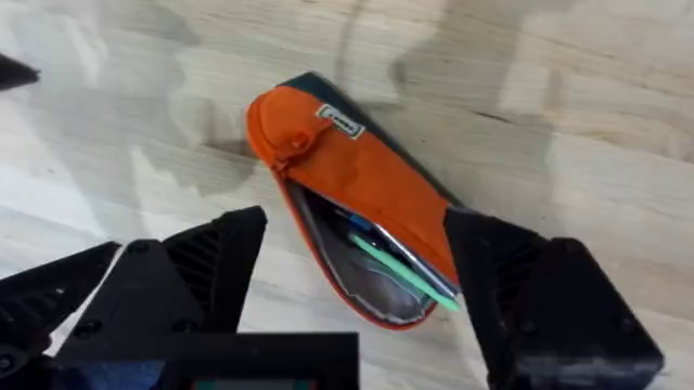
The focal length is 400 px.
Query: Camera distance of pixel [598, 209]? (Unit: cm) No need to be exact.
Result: 34 cm
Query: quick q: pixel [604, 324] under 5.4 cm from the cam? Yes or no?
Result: no
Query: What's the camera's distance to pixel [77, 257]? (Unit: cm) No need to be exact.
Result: 20 cm
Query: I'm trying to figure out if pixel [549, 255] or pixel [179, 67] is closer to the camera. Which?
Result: pixel [549, 255]
